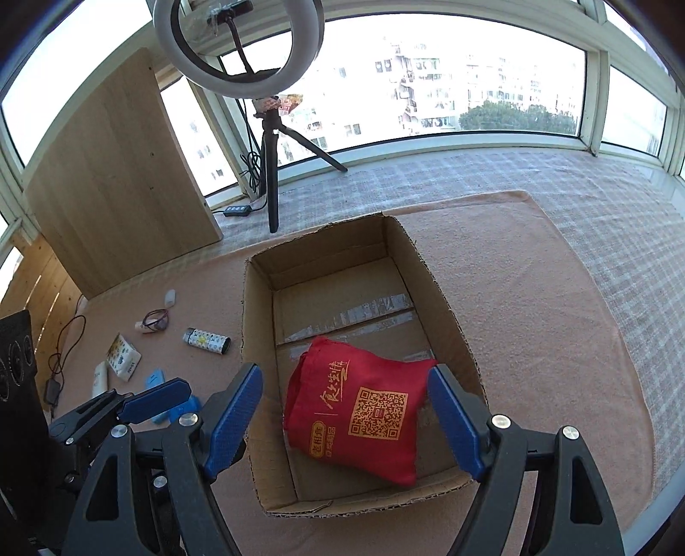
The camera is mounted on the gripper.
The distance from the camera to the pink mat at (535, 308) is 238 millimetres.
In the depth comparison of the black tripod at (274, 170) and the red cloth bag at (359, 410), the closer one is the red cloth bag.
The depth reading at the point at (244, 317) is 239 millimetres.
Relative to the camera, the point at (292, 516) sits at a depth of 130 millimetres.
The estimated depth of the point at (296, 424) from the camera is 193 millimetres.
